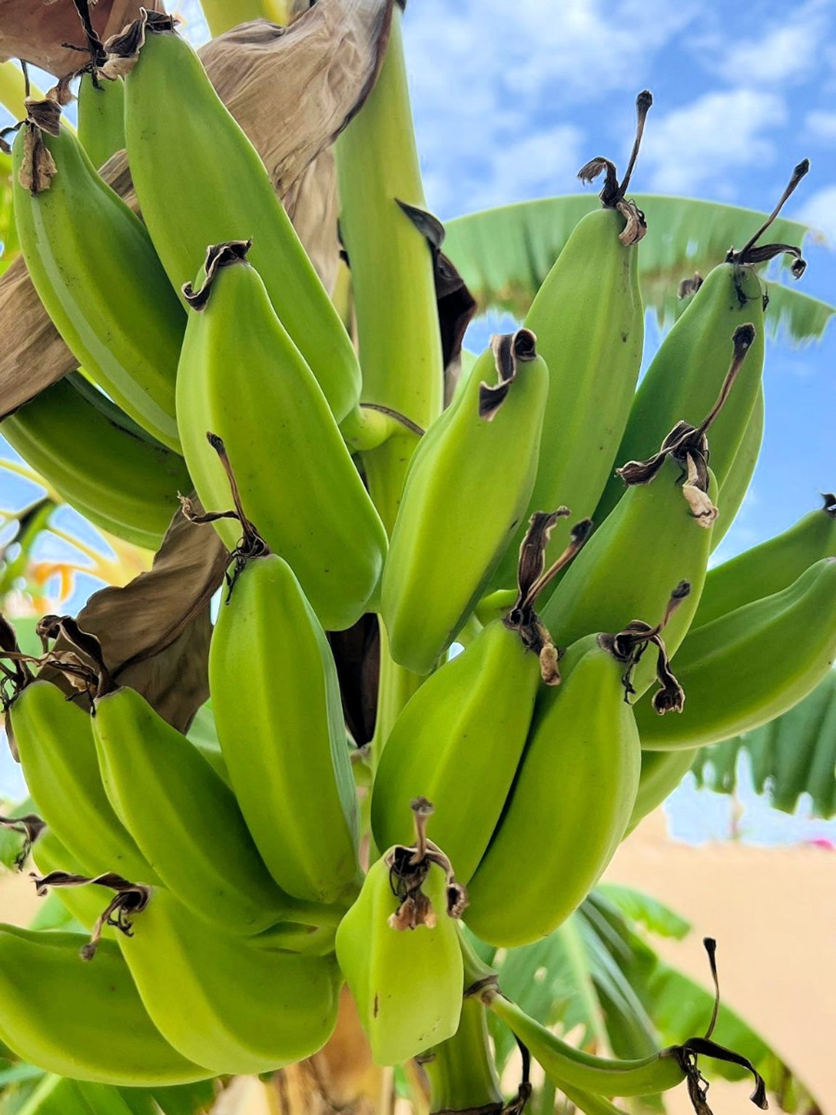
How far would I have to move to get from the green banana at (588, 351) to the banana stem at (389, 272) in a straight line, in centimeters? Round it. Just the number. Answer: 11
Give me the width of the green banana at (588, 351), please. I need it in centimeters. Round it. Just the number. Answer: 4
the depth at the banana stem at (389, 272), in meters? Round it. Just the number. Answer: 0.56
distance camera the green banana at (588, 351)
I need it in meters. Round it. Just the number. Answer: 0.49
